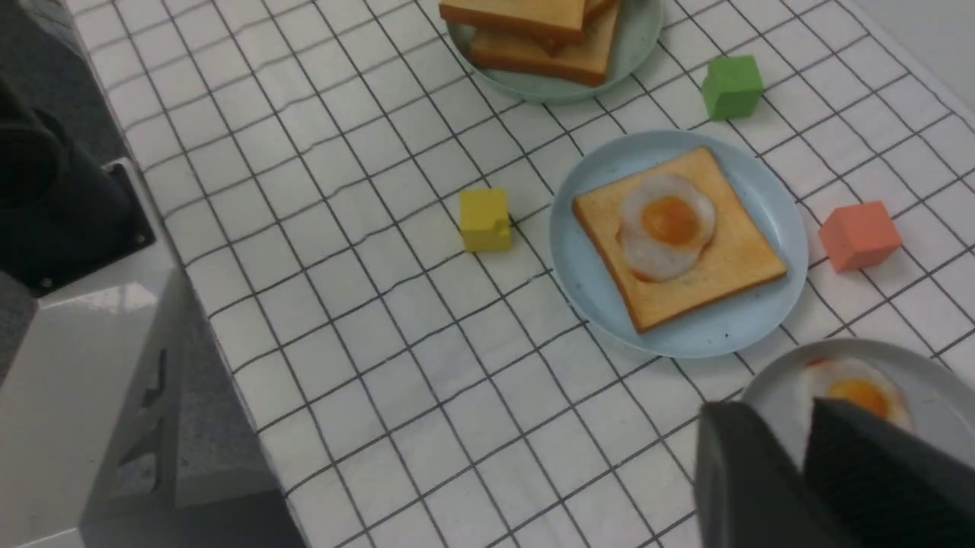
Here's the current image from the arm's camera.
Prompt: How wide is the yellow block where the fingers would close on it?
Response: 0.035 meters

